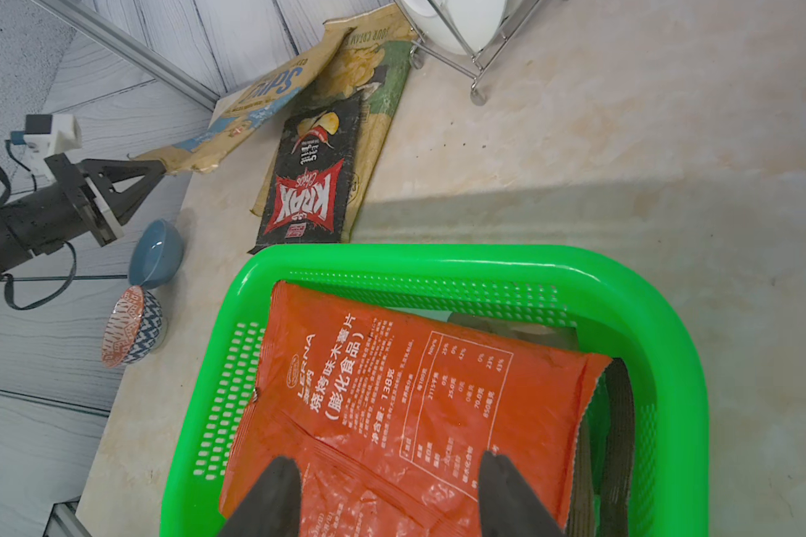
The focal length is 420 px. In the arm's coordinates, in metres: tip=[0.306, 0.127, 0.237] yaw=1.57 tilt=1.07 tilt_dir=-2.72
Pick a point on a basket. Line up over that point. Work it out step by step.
Basket: at (560, 286)
Where the gripper would land: (564, 461)
Error right in the picture ≈ 0.010 m
Error up in the picture ≈ 0.077 m
Picture right, in the arm's axes = (cos(yaw), sin(yaw)) = (cos(1.57), sin(1.57)) = (0.001, 1.000)
Picture up, in the arm's axes = (-sin(yaw), cos(yaw)) = (-1.000, 0.001)
Move = error right · picture right + error up · picture up = 0.010 · (0.001, 1.000) + 0.077 · (-1.000, 0.001) = (-0.077, 0.010) m
New position = tip + move = (0.306, 0.127) + (-0.077, 0.010) = (0.229, 0.137) m
Length of the move = √((-0.077)² + 0.010²) = 0.078 m
Lined up before moving (within 0.02 m)? 0.078 ≥ 0.02, so no
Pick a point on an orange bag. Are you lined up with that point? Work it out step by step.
Orange bag: at (387, 394)
Where the gripper would land: (564, 461)
Error right in the picture ≈ -0.103 m
Error up in the picture ≈ 0.033 m
Picture right, in the arm's axes = (cos(yaw), sin(yaw)) = (cos(1.57), sin(1.57)) = (0.001, 1.000)
Picture up, in the arm's axes = (-sin(yaw), cos(yaw)) = (-1.000, 0.001)
Move = error right · picture right + error up · picture up = -0.103 · (0.001, 1.000) + 0.033 · (-1.000, 0.001) = (-0.033, -0.103) m
New position = tip + move = (0.306, 0.127) + (-0.033, -0.103) = (0.273, 0.024) m
Length of the move = √((-0.033)² + (-0.103)²) = 0.108 m
Lined up (within 0.02 m)? 0.108 ≥ 0.02, so no
